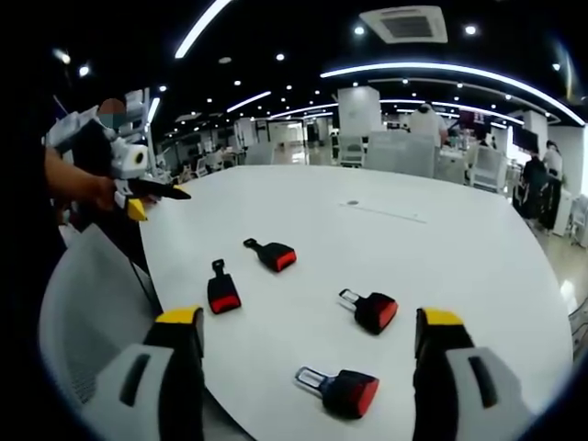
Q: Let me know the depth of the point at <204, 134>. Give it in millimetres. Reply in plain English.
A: Measured from the camera, the point at <204, 134> is 5285 millimetres away.
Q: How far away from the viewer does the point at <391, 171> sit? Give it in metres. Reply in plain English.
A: The point at <391, 171> has a depth from the camera of 1.061 metres.
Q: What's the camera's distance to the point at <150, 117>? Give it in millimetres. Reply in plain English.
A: Relative to the camera, the point at <150, 117> sits at a depth of 3032 millimetres.
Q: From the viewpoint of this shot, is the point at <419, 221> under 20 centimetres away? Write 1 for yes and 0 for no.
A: 0
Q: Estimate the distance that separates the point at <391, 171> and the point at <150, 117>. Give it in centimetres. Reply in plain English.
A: The real-world distance between the point at <391, 171> and the point at <150, 117> is approximately 511.7 centimetres.
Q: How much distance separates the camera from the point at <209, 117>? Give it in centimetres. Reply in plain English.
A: The camera sees the point at <209, 117> at a depth of 513.6 centimetres.
